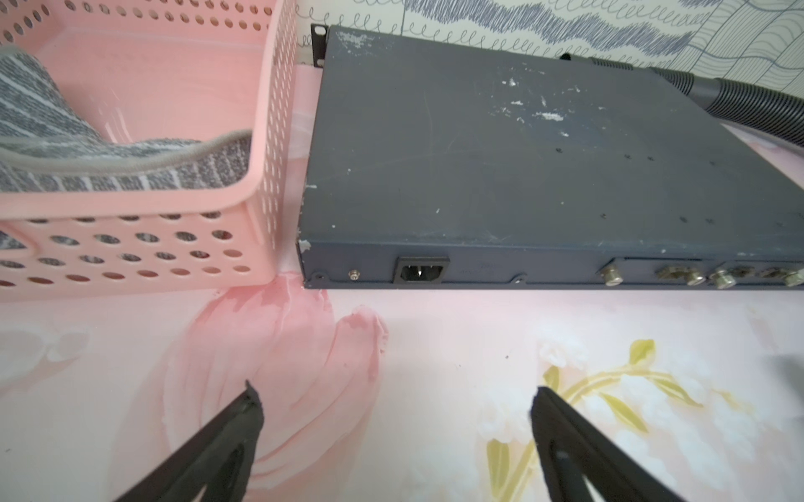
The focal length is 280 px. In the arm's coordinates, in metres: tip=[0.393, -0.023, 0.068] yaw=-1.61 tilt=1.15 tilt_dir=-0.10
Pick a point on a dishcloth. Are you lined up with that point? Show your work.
Dishcloth: at (65, 147)
Where the gripper would land if lowered vertically: (381, 431)
Gap right in the picture ≈ -0.213 m
Gap up in the picture ≈ 0.138 m
Picture right, in the arm's axes = (cos(yaw), sin(yaw)) = (cos(-1.61), sin(-1.61)) = (-0.039, -0.999)
Picture up, in the arm's axes = (-sin(yaw), cos(yaw)) = (0.999, -0.039)
Move = gap right × picture right + gap up × picture up = -0.213 × (-0.039, -0.999) + 0.138 × (0.999, -0.039) = (0.146, 0.207) m
Target = tip + move = (0.393, -0.023) + (0.146, 0.207) = (0.539, 0.184) m
Distance to move = √(0.146² + 0.207²) = 0.253 m
Lined up (within 0.02 m)? 0.253 ≥ 0.02, so no
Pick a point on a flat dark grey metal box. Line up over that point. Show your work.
Flat dark grey metal box: at (500, 152)
Where the gripper would land if lowered vertically: (381, 431)
Gap right in the picture ≈ 0.082 m
Gap up in the picture ≈ 0.170 m
Picture right, in the arm's axes = (cos(yaw), sin(yaw)) = (cos(-1.61), sin(-1.61)) = (-0.039, -0.999)
Picture up, in the arm's axes = (-sin(yaw), cos(yaw)) = (0.999, -0.039)
Move = gap right × picture right + gap up × picture up = 0.082 × (-0.039, -0.999) + 0.170 × (0.999, -0.039) = (0.167, -0.089) m
Target = tip + move = (0.393, -0.023) + (0.167, -0.089) = (0.560, -0.112) m
Distance to move = √(0.167² + (-0.089)²) = 0.189 m
Lined up before moving (within 0.02 m)? 0.189 ≥ 0.02, so no
